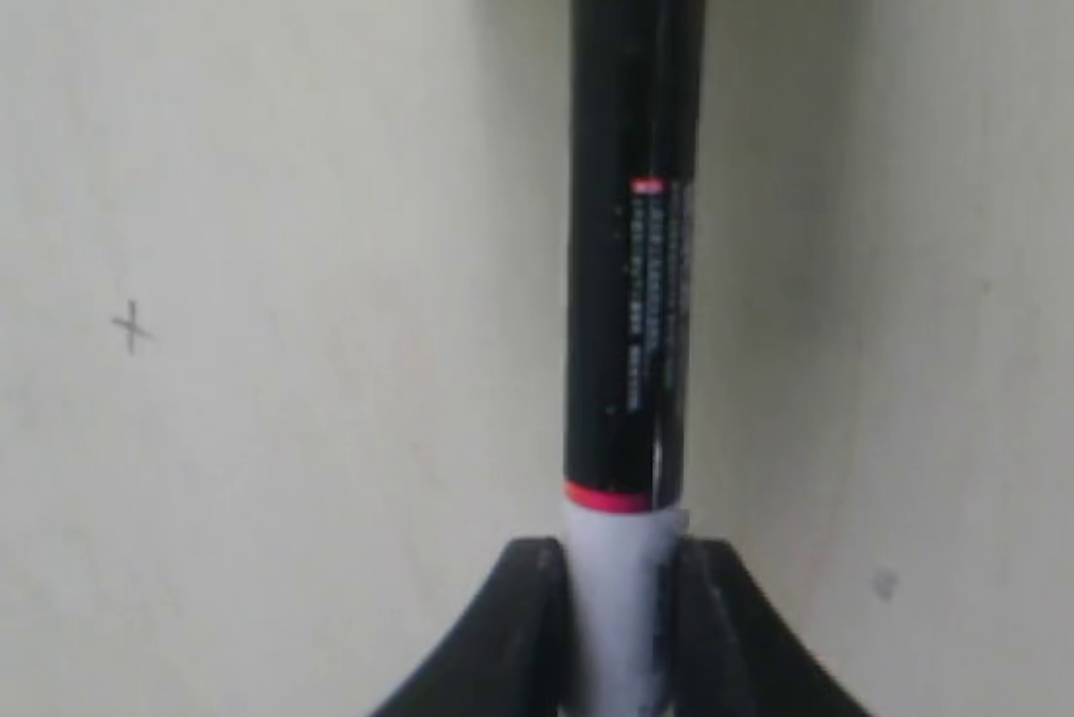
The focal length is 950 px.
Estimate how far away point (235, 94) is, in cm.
15.6
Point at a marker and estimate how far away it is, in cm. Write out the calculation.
Position in the image: (626, 344)
Opposite edges: (568, 399), (684, 400)
Apparent span = sqrt((684 - 568)^2 + (400 - 399)^2) = 116 px
Real span ≈ 1.3 cm
Depth = focal length * real span / apparent span = 950 * 1.3 / 116 = 10.6 cm
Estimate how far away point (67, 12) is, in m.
0.16
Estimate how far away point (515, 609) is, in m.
0.10
